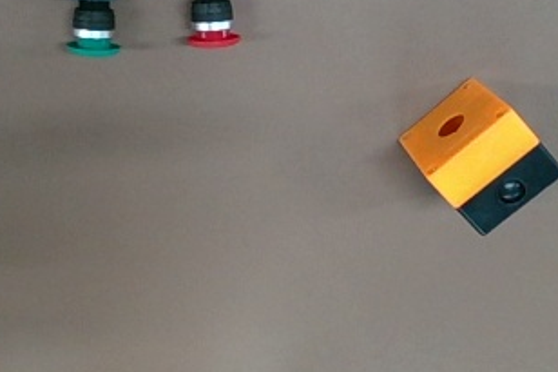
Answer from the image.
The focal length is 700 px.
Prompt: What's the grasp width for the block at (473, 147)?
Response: approximately 9.4 centimeters

